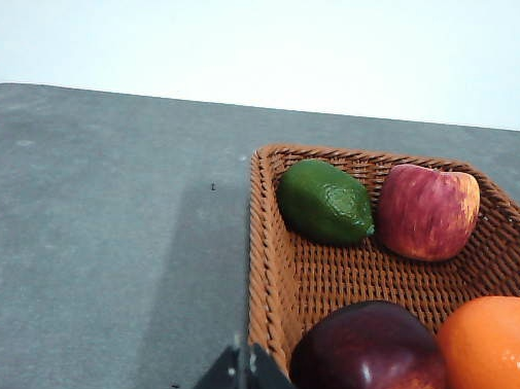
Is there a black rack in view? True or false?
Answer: False.
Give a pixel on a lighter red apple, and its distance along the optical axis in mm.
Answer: (427, 211), 326 millimetres
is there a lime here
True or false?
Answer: True.
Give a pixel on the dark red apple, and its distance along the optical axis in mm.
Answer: (369, 365), 195 millimetres
